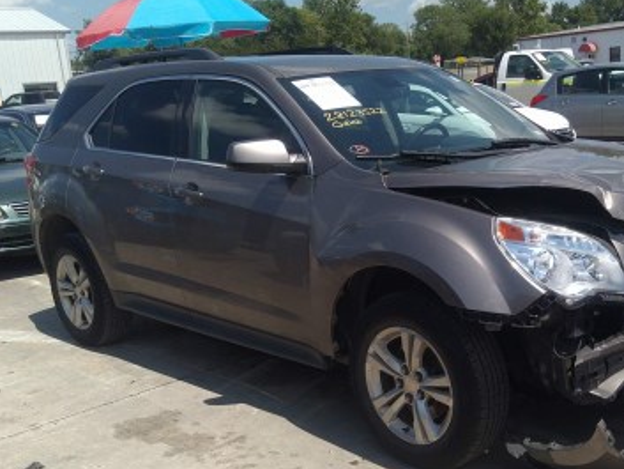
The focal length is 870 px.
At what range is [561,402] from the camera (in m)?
4.06

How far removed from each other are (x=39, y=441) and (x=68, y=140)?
2.21 m

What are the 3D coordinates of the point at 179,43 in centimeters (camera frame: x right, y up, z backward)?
(-221, 322, -1521)

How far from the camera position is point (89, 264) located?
5.95m

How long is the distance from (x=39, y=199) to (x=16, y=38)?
37464 mm

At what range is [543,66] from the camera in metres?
19.8

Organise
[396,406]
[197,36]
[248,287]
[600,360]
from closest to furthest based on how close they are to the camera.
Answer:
[600,360] < [396,406] < [248,287] < [197,36]

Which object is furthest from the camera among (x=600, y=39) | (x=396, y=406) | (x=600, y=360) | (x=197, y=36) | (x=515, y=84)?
(x=600, y=39)

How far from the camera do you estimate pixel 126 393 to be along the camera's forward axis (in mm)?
5257

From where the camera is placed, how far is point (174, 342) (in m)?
6.23

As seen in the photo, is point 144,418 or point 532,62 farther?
point 532,62

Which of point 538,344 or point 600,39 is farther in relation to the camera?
point 600,39

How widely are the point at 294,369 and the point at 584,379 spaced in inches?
96.3

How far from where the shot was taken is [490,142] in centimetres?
452

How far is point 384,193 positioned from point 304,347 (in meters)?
0.94

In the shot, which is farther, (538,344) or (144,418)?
(144,418)

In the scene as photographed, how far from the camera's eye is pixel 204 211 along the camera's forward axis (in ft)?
15.8

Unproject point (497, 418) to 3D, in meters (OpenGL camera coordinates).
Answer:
(0.77, -0.76, -3.51)

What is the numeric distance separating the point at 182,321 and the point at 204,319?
23 cm

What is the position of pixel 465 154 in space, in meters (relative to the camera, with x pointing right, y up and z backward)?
(0.76, 0.39, -4.25)

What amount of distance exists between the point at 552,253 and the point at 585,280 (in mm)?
169

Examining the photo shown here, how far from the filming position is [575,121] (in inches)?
608

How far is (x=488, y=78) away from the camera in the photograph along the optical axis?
2243cm
